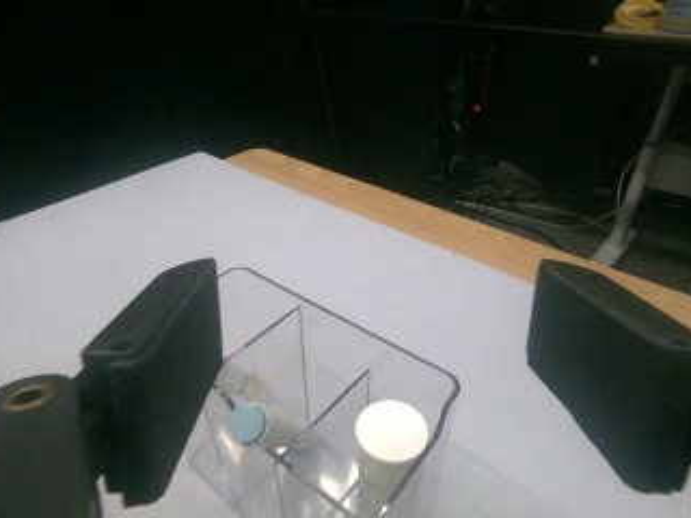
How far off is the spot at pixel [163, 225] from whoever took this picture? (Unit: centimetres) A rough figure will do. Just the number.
48

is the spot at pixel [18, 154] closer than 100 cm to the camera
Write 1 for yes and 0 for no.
1

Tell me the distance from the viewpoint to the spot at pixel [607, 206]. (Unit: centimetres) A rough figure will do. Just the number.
181

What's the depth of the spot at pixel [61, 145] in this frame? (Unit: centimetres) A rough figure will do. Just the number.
76

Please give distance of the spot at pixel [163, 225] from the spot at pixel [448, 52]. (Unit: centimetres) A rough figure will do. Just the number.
160

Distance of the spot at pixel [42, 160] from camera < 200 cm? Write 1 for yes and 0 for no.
1

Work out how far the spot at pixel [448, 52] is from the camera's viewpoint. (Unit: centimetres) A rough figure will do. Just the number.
178

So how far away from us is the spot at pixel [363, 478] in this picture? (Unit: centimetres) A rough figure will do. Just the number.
18

